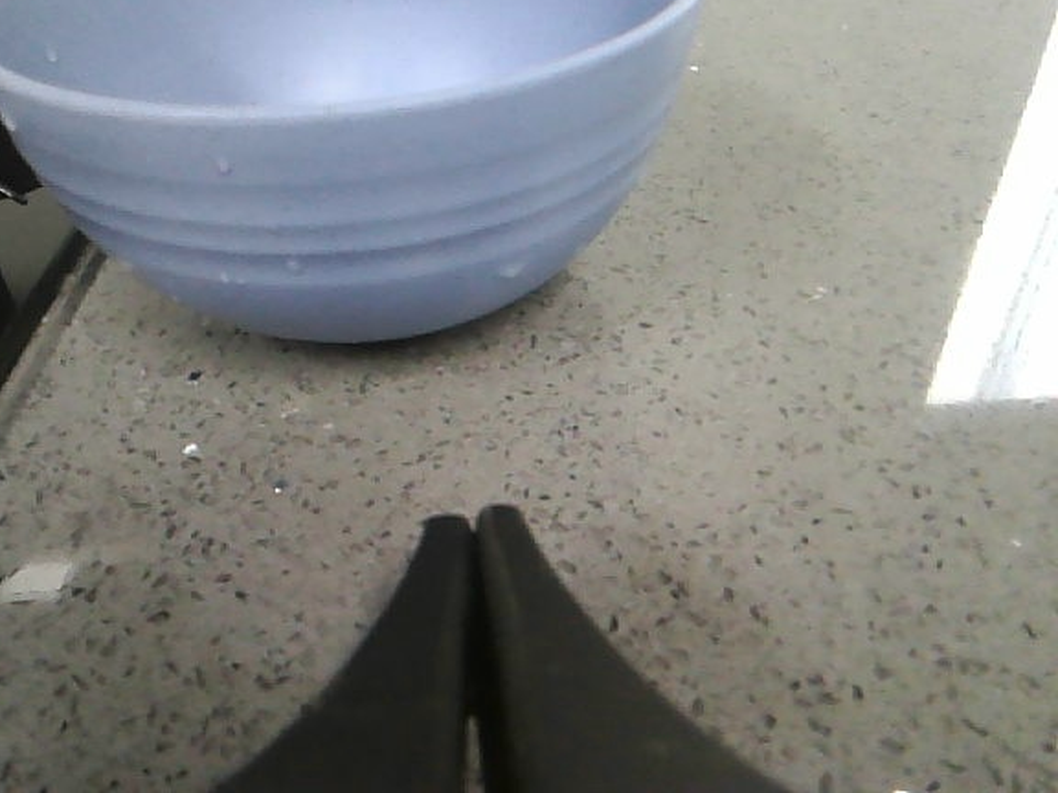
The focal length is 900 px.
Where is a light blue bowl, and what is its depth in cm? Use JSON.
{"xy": [344, 116], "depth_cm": 12.9}
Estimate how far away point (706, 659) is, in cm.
14.1
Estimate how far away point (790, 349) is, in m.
0.20
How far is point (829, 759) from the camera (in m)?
0.13
